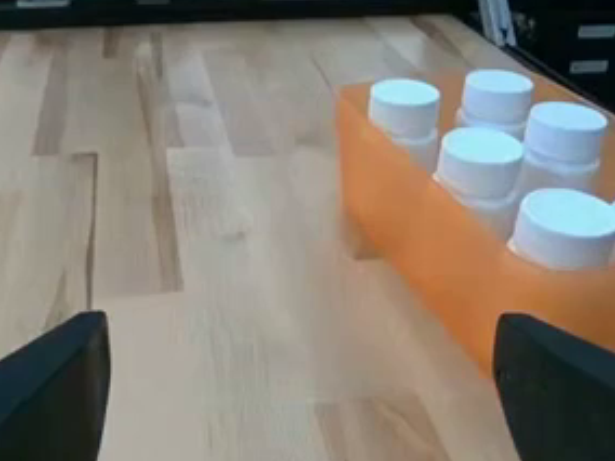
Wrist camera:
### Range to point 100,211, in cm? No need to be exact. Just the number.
38

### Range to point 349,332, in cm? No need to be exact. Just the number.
32

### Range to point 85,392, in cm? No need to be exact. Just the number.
9

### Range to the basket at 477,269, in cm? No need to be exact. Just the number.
29

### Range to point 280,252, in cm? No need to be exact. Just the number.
36

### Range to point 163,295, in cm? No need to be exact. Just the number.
33

